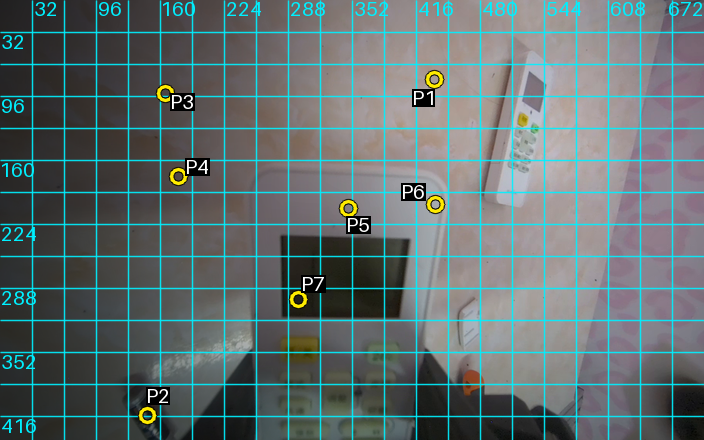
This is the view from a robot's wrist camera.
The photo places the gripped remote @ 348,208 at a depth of 6.9 centimetres.
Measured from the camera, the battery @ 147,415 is 13.1 centimetres away.
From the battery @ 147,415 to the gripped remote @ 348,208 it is 15.8 centimetres.
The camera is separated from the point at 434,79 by 20.7 centimetres.
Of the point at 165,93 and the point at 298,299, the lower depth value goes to the point at 298,299.
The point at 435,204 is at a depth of 7.1 centimetres.
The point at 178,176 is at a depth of 12.6 centimetres.
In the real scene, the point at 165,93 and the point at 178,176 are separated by 3.7 centimetres, point to point.
